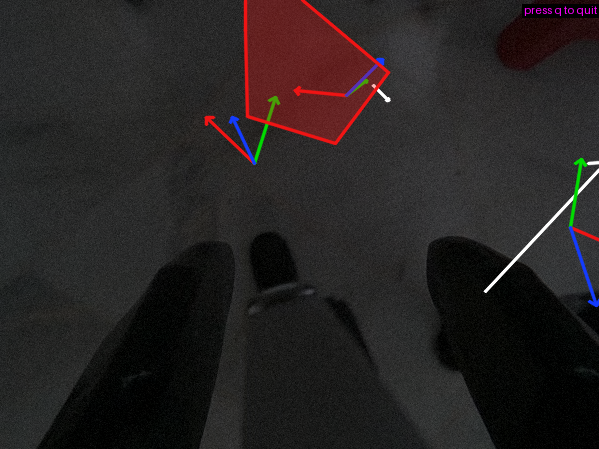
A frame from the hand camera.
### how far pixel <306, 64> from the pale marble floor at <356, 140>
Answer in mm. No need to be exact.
About 159 millimetres, straight-line.

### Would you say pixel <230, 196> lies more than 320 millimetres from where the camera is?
Yes

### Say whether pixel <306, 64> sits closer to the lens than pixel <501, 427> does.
No

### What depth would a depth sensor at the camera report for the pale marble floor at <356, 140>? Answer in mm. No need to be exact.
Its depth is about 664 millimetres.

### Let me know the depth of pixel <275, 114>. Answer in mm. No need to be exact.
Depth: 655 millimetres.

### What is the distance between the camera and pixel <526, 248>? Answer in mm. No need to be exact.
Looks like 676 millimetres.

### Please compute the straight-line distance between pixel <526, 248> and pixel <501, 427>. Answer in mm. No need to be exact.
706 millimetres

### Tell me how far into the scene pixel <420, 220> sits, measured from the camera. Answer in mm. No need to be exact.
That's 667 millimetres.

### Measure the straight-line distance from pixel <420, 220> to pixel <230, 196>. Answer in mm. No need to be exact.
Roughly 330 millimetres in a straight line.

